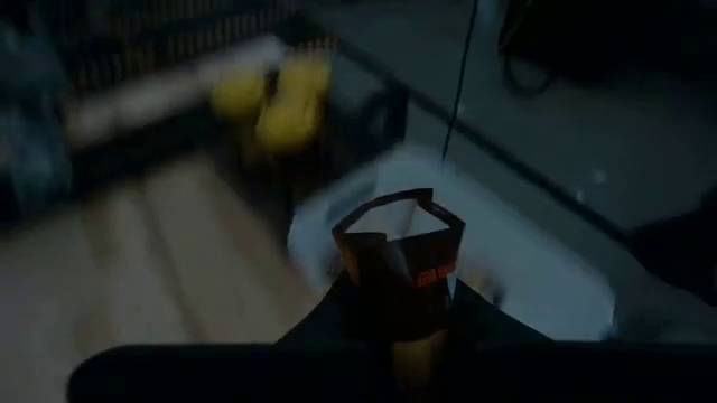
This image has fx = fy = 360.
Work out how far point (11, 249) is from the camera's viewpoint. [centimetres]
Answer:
About 32.1 cm.
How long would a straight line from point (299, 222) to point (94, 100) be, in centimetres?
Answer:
About 35.4 cm.
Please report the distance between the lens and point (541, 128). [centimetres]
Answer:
About 178.1 cm.
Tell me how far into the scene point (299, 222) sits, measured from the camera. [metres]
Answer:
About 0.285 m.
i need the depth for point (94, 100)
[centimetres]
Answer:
About 44.4 cm.
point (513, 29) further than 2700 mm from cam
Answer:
No.
